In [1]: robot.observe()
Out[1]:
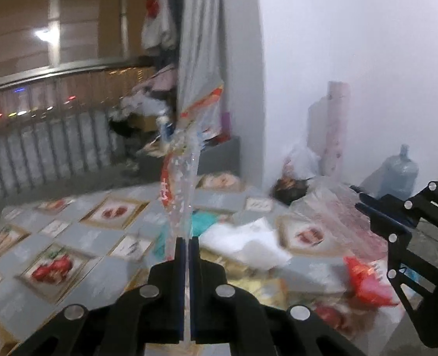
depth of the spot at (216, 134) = 1457 mm
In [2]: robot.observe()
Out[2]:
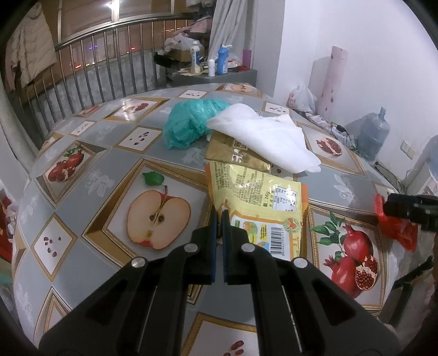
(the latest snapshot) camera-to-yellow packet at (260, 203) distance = 148 mm
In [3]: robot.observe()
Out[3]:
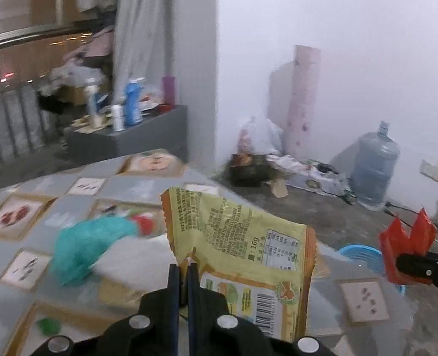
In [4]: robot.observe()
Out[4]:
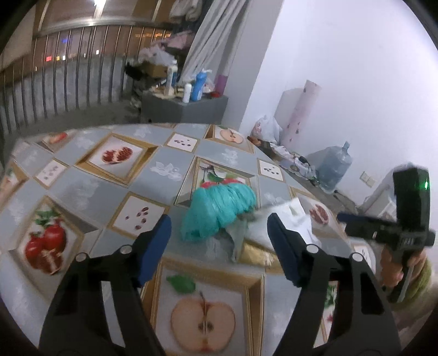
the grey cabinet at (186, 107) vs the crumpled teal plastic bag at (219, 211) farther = The grey cabinet
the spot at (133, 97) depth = 1623 mm
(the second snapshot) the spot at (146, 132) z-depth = 260 mm
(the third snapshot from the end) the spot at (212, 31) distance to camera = 1013 mm
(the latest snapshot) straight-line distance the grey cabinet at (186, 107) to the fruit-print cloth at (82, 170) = 700 mm
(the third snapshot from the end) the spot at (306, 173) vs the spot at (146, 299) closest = The spot at (146, 299)
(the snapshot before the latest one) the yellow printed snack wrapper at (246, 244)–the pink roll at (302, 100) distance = 1487 mm
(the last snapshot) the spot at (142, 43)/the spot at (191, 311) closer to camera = The spot at (191, 311)
